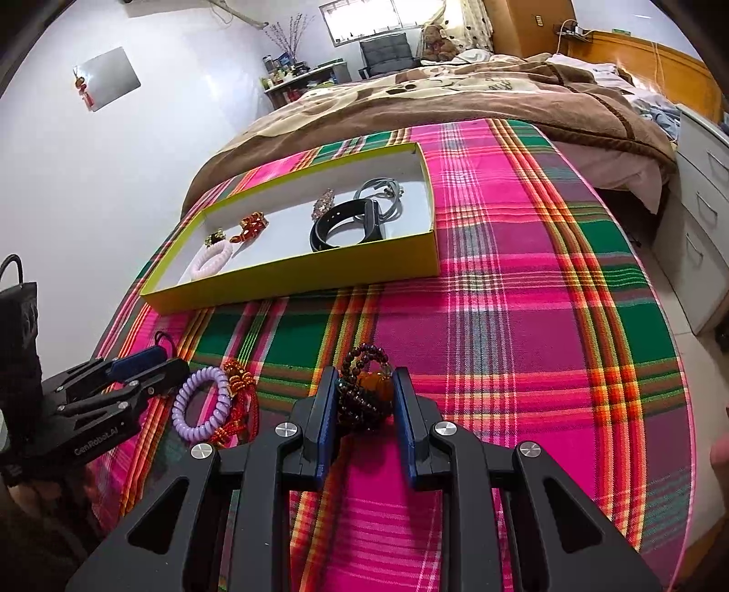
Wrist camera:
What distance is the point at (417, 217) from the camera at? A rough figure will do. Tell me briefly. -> Estimated at 8 inches.
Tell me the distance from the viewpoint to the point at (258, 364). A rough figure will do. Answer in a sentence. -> The depth is 6 inches.
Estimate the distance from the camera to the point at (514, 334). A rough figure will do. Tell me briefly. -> Close to 5 inches.
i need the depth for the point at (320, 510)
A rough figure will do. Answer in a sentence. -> I'd estimate 4 inches.
